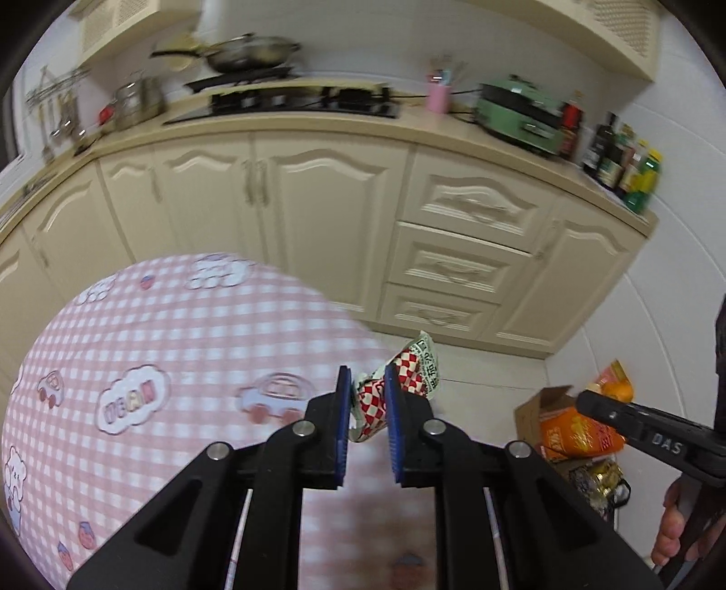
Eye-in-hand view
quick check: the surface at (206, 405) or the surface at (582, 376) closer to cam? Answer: The surface at (206, 405).
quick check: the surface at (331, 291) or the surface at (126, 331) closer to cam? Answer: The surface at (126, 331).
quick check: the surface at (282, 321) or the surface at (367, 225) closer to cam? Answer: The surface at (282, 321).
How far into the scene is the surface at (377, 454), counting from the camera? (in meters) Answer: 0.182 metres.
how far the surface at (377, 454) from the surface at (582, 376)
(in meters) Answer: 1.043 metres.
